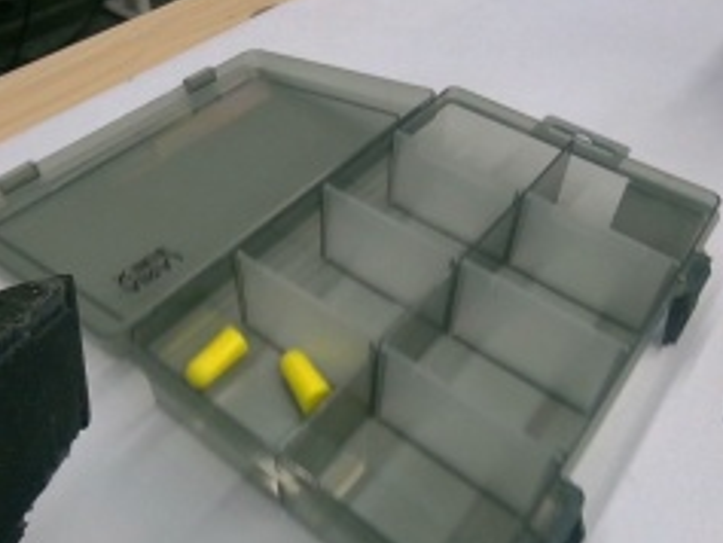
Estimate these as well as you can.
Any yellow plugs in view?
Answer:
Yep
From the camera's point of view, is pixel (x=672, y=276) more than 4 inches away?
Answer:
Yep
